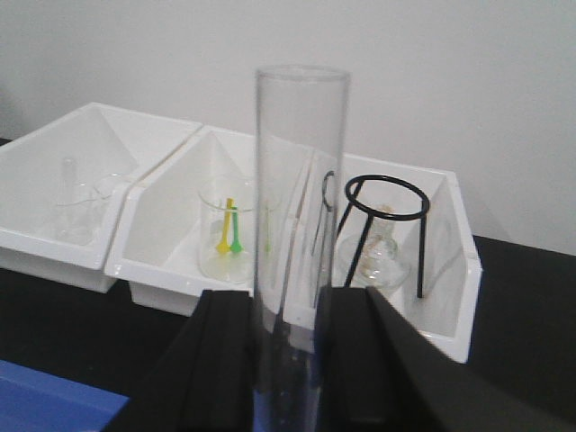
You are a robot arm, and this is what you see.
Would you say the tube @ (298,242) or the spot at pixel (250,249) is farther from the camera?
spot at pixel (250,249)
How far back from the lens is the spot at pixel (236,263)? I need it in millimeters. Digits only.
489
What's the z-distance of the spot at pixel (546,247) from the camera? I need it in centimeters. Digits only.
61.2
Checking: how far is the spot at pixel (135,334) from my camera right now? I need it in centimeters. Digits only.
40.9
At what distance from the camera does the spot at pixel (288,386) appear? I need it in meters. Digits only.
0.102
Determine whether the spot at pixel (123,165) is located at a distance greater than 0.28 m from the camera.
yes
